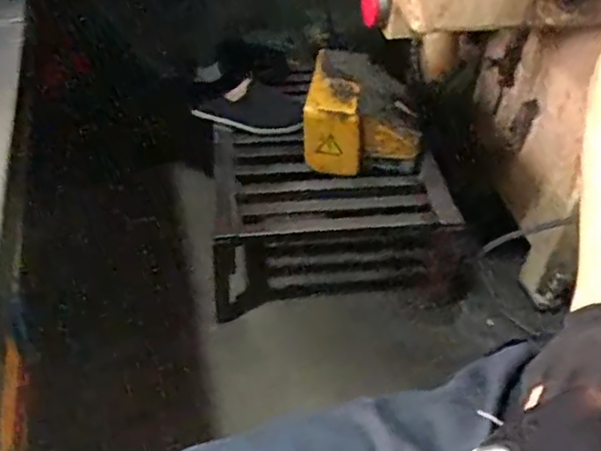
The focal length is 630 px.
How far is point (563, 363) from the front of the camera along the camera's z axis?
343mm

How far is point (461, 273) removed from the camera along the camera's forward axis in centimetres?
138.7

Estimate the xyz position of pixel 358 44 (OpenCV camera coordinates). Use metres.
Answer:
(0.193, -0.606, 2.109)

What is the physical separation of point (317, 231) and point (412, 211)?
18.3cm

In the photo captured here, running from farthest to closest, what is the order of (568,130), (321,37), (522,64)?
(321,37), (522,64), (568,130)

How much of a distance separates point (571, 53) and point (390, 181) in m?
0.385

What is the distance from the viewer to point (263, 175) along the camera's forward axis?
1.258 metres

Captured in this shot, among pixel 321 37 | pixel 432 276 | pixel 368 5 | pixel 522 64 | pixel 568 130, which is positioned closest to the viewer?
pixel 368 5

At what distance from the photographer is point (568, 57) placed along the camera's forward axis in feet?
3.716

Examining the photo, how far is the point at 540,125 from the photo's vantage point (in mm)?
1204

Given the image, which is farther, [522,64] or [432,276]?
[432,276]

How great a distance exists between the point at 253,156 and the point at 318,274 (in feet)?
0.959

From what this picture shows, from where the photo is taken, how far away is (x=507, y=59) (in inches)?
50.29

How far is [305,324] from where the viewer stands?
1.352m

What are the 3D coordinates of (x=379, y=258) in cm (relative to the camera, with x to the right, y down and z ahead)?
(17.5, 7.3, 140.0)

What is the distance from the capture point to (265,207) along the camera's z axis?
1171mm

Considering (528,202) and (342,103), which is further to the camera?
(528,202)

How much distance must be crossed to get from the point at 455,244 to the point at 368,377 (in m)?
0.351

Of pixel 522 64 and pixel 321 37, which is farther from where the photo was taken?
pixel 321 37

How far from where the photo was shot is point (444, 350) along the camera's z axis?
1.349m

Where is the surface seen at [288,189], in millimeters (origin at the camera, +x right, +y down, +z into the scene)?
(-24, -69, 1218)

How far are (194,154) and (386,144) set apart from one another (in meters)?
0.398

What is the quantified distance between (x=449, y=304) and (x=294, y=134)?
1.632 feet
